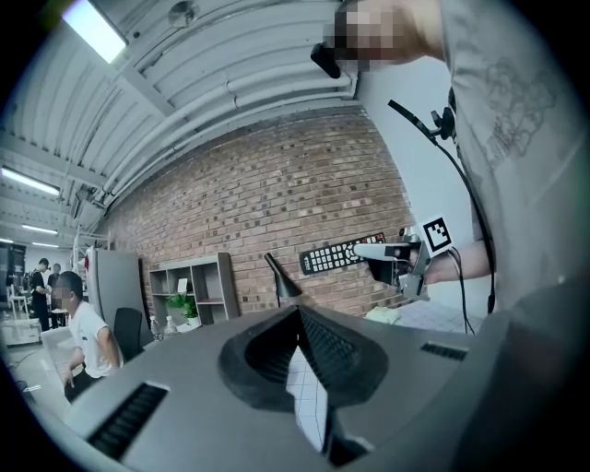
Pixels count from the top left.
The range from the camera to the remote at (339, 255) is 26.8 centimetres.
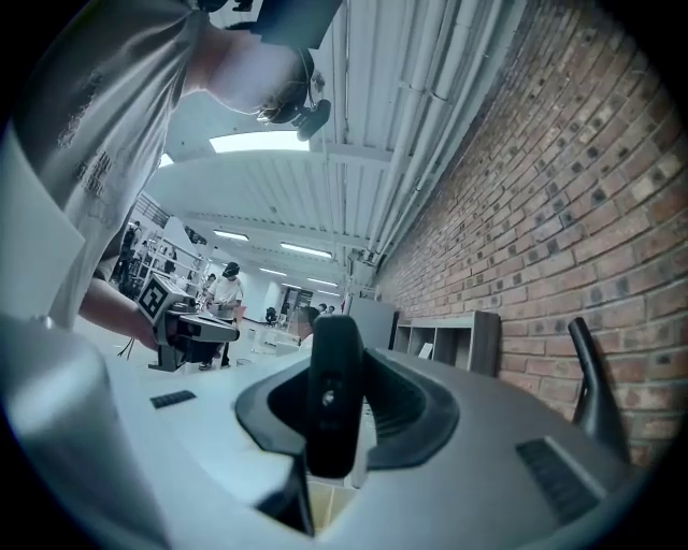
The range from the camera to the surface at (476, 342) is 45.6 centimetres.
